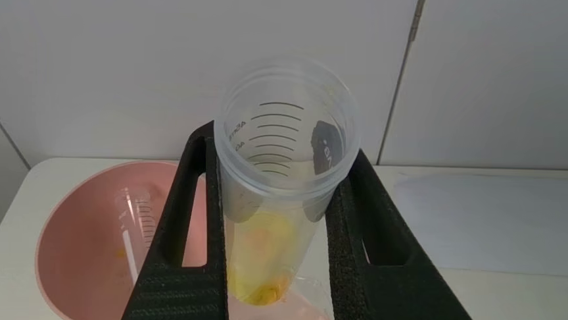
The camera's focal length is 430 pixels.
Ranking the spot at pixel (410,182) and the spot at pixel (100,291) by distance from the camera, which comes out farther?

spot at pixel (410,182)

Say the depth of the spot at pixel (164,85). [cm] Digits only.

38.2

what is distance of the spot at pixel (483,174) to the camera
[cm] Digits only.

45.8

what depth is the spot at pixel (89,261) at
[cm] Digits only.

35.8

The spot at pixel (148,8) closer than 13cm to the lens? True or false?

false

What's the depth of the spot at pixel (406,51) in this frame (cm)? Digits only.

36.1

